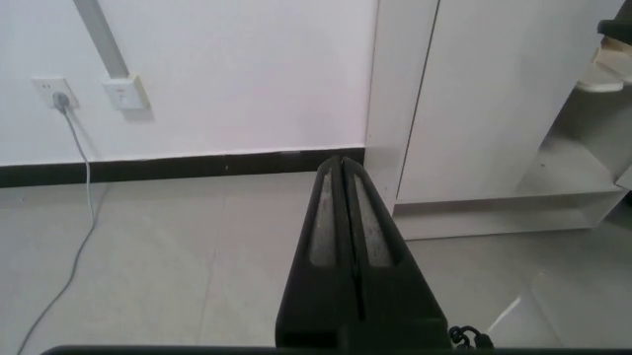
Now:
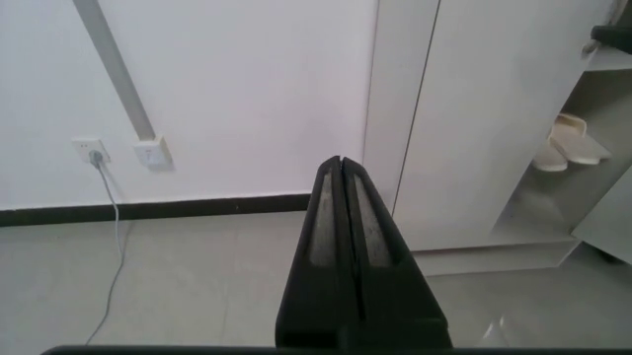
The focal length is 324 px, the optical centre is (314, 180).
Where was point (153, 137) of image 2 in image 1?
[126, 75]
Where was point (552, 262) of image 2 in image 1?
[589, 223]
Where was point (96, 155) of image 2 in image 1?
[61, 98]
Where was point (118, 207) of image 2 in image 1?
[90, 166]
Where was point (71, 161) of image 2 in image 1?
[33, 106]
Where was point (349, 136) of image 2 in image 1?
[353, 76]
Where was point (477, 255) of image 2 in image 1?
[502, 215]
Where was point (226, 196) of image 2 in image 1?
[214, 153]
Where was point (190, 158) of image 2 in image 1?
[170, 103]
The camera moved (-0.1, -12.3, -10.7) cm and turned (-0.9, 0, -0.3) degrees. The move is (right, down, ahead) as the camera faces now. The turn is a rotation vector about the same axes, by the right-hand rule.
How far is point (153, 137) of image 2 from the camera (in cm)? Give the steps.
In image 1: (126, 75)
Lens distortion: small
Without the rotation = (126, 75) rotated by (0.9, 0, 0.3) degrees = (126, 68)
Shift in y = 68 - 137 = -69 px
Pixels from centre = 68 - 180 = -112 px
Depth = (focal length * move down - pixels from centre * move ahead) / shift = (324 * (-12.3) - (-112) * (-10.7)) / (-69) = (-3985.2 - 1198.4) / (-69) = -5183.6 / (-69) = 75.1 cm
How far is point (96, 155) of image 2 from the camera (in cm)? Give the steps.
In image 1: (61, 98)
Lens distortion: small
Without the rotation = (61, 98) rotated by (0.9, 0, 0.3) degrees = (60, 91)
Shift in y = 91 - 155 = -64 px
Pixels from centre = 91 - 180 = -89 px
Depth = (focal length * move down - pixels from centre * move ahead) / shift = (324 * (-12.3) - (-89) * (-10.7)) / (-64) = (-3985.2 - 952.3) / (-64) = -4937.5 / (-64) = 77.1 cm
